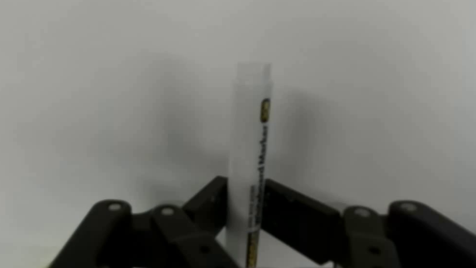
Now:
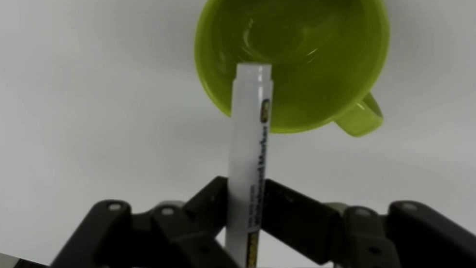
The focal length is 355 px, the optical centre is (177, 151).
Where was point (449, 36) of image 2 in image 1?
out of view
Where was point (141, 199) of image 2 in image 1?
out of view
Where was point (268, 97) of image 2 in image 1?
moved
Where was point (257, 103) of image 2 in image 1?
moved
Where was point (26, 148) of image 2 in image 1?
out of view
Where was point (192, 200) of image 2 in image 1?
on the gripper
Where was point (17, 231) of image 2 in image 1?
out of view
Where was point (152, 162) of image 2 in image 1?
out of view
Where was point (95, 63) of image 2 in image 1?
out of view
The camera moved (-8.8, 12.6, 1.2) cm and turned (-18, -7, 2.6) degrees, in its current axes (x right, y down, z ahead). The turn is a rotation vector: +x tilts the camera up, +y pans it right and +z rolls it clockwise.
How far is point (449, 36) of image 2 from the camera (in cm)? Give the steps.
Match in image 1: out of view, so can't triangulate
Depth by eye: about 22.9 cm
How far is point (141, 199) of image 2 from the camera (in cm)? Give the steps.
Match in image 1: out of view, so can't triangulate
Depth by eye: about 37.9 cm
